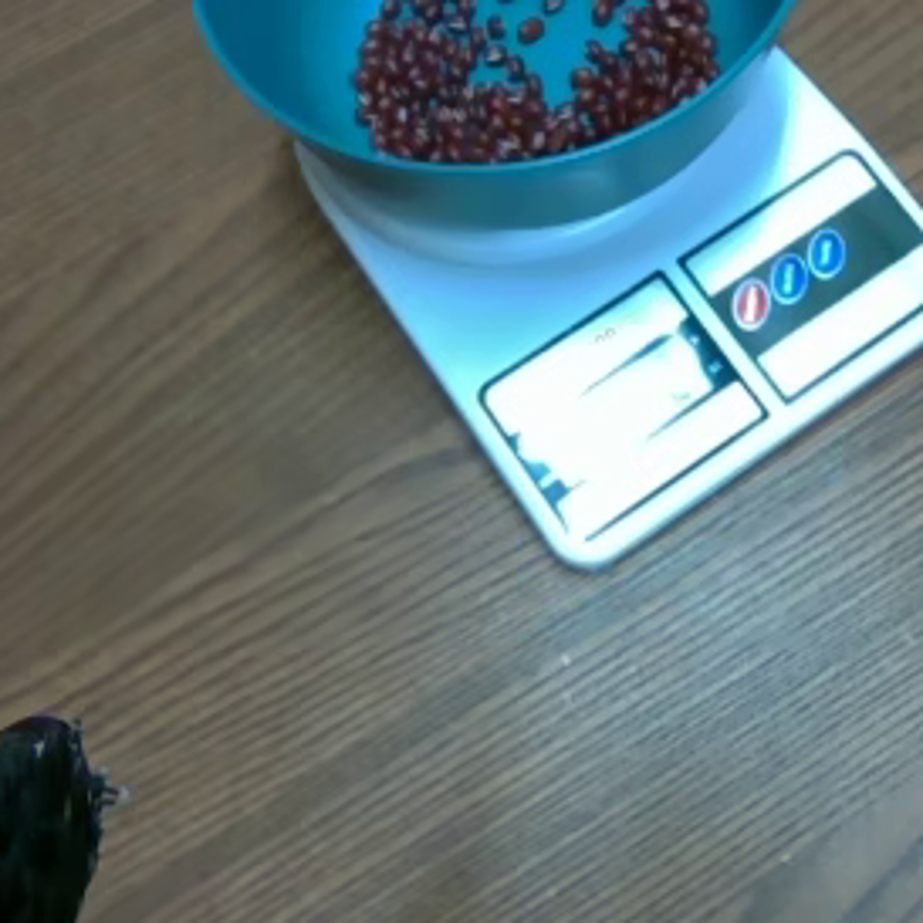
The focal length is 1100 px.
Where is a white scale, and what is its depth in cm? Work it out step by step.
Pixel: (644, 339)
Opposite edges: (433, 368), (829, 104)
Span in the image = √((829 − 433)² + (368 − 104)²) = 476 px
Actual span ≈ 15.0 cm
Distance from the camera = focal length × actual span ÷ span in the image = 1100 × 15.0 ÷ 476 = 34.7 cm
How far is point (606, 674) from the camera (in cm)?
31.4
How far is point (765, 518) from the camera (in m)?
0.33
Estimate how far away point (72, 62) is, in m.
0.41
